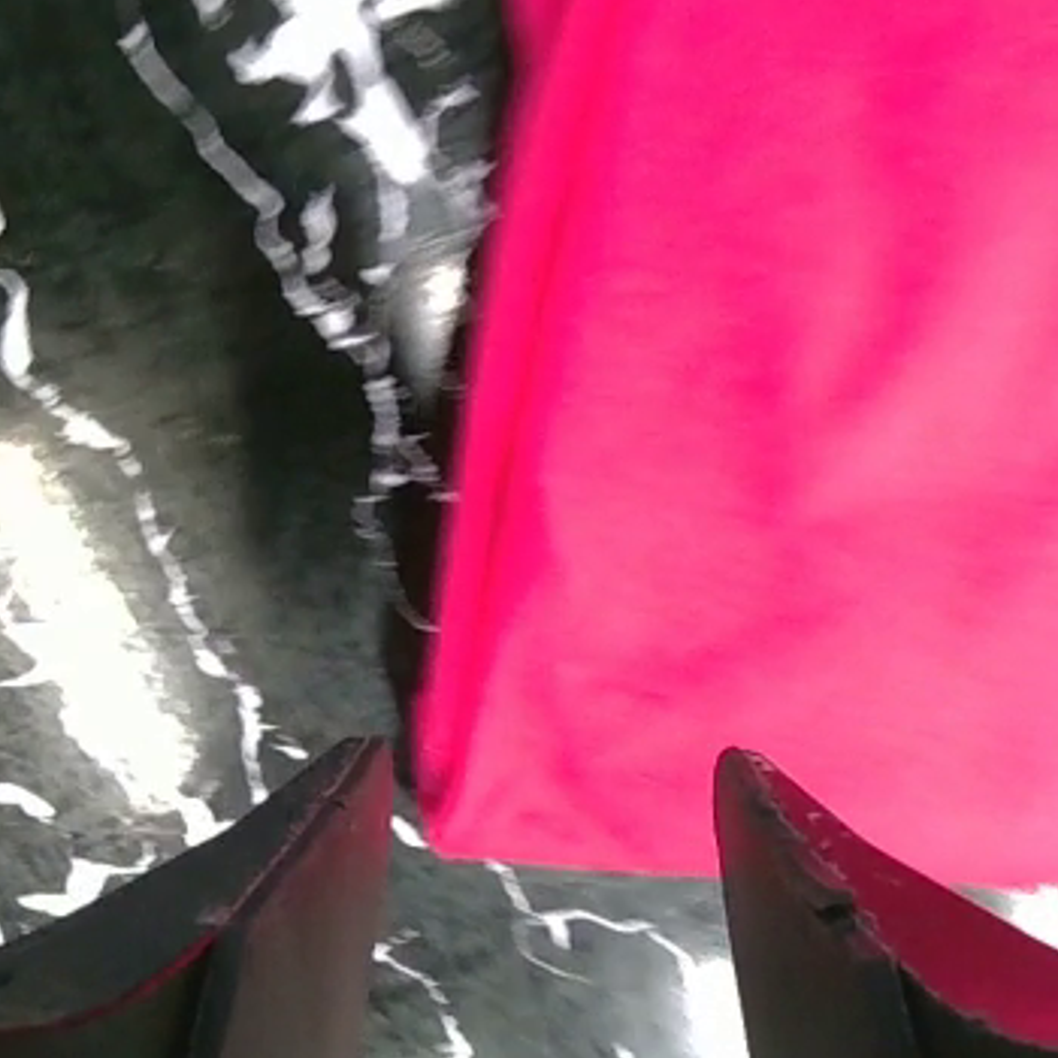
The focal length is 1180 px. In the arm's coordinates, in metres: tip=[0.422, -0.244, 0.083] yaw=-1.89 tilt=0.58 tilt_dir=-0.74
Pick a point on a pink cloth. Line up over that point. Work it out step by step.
Pink cloth: at (1002, 394)
Where the gripper would land: (478, 636)
Error right in the picture ≈ 0.084 m
Error up in the picture ≈ 0.039 m
Picture right, in the arm's axes = (cos(yaw), sin(yaw)) = (cos(-1.89), sin(-1.89)) = (-0.314, -0.949)
Picture up, in the arm's axes = (-sin(yaw), cos(yaw)) = (0.949, -0.314)
Move = error right * picture right + error up * picture up = 0.084 * (-0.314, -0.949) + 0.039 * (0.949, -0.314) = (0.011, -0.092) m
Goal = tip + move = (0.422, -0.244) + (0.011, -0.092) = (0.433, -0.336) m
Length of the move = sqrt(0.011^2 + (-0.092)^2) = 0.093 m
Already lined up (within 0.02 m)? 0.093 >= 0.02, so no
